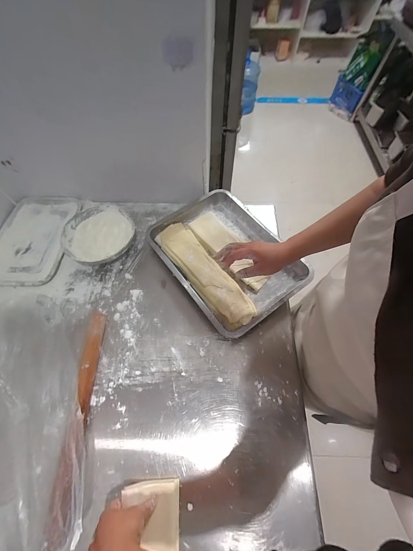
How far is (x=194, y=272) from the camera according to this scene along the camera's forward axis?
60.3 centimetres

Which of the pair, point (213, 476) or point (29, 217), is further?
point (29, 217)

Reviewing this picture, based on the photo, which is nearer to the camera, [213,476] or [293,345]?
[213,476]

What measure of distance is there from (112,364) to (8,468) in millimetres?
249

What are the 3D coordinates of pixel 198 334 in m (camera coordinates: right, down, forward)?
(-0.020, 0.140, 0.560)

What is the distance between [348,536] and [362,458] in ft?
0.593

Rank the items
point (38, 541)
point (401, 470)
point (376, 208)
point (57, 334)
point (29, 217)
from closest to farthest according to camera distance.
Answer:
point (401, 470) → point (376, 208) → point (38, 541) → point (57, 334) → point (29, 217)

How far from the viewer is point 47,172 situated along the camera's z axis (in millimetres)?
759

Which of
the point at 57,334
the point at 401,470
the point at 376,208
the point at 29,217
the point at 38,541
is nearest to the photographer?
the point at 401,470

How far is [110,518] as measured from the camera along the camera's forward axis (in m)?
0.352

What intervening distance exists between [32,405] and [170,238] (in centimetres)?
46.7

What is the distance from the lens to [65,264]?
2.151ft

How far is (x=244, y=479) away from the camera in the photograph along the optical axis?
0.430m

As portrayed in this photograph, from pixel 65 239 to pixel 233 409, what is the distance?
0.599m

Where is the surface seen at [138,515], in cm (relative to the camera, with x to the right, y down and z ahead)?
(-10.2, 35.8, 35.3)

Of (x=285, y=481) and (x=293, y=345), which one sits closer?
(x=285, y=481)

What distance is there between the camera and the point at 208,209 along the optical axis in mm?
740

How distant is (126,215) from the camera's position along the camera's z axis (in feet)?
2.198

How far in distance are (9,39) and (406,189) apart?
0.658 m

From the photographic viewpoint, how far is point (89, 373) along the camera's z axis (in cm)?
49.2

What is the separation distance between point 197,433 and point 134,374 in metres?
0.176

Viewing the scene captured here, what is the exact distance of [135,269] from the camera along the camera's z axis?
65.2 centimetres

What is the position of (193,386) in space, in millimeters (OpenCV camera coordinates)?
(-29, 236, 503)
